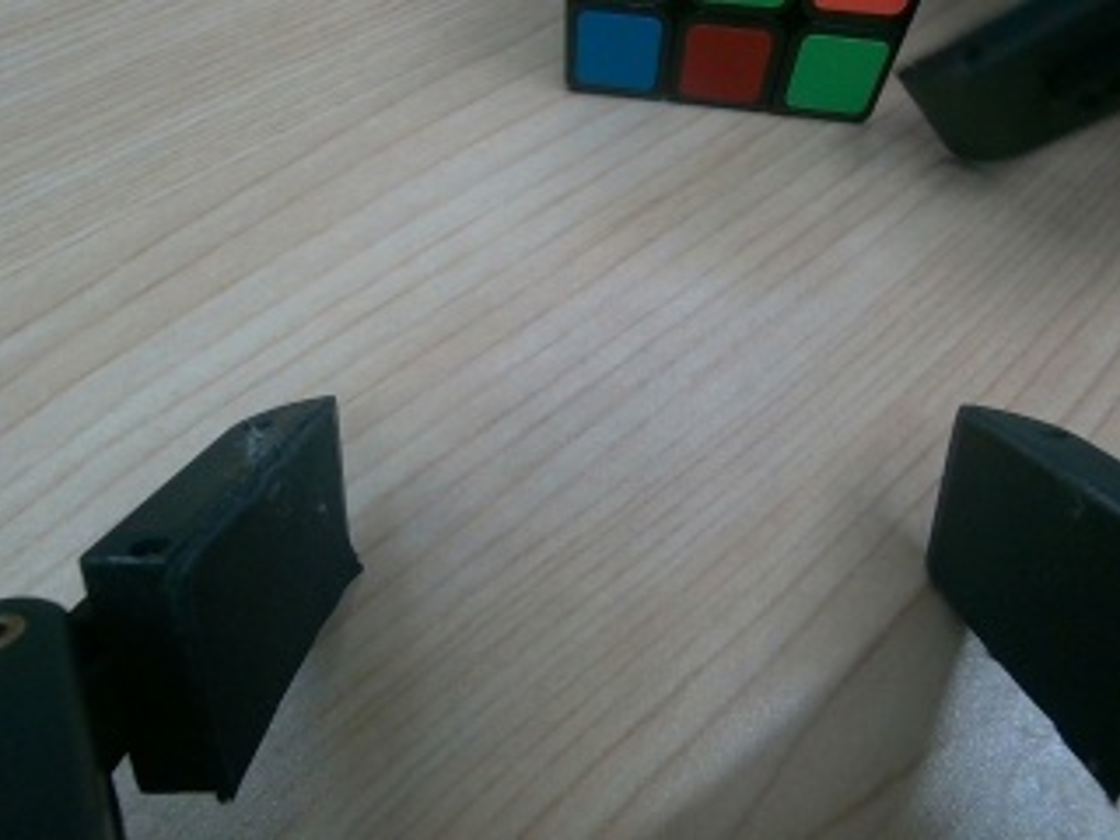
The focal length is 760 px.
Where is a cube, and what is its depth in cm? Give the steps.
Pixel: (729, 54)
Edges: (568, 61), (890, 61)
Size in pixels = 890 − 568 = 322 px
Physical size ≈ 5.5 cm
Distance = focal length × physical size / size in pixels = 760 × 5.5 / 322 = 13.0 cm
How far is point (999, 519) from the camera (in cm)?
7.8
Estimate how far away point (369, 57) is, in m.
0.146
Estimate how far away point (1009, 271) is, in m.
0.123
